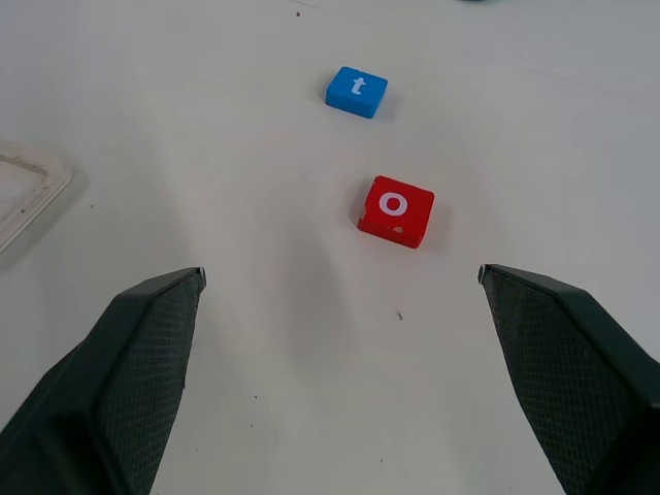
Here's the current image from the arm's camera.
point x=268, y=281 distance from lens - 18.5 centimeters
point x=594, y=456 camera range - 6.3 centimeters
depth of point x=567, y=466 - 6.9 centimeters
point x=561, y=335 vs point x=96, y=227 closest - point x=561, y=335
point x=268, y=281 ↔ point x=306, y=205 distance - 4.6 centimeters
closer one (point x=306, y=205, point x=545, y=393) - point x=545, y=393
